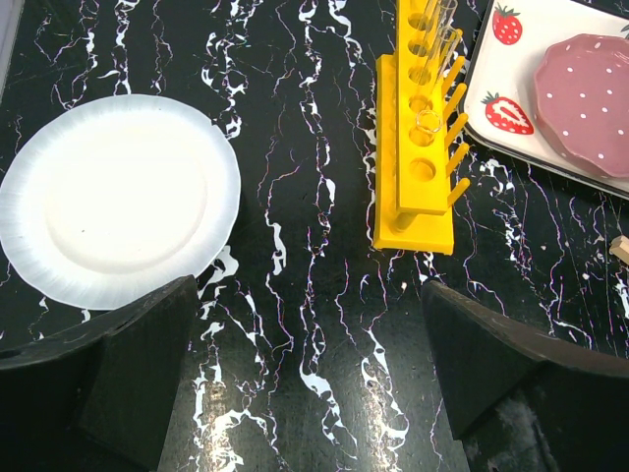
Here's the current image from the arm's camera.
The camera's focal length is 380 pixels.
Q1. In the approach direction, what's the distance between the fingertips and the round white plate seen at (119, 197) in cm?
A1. 18.5 cm

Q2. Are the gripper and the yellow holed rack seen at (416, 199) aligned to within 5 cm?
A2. nope

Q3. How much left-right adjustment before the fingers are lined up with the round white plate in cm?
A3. left 18.8 cm

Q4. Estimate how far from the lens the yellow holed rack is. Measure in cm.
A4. 29.8 cm

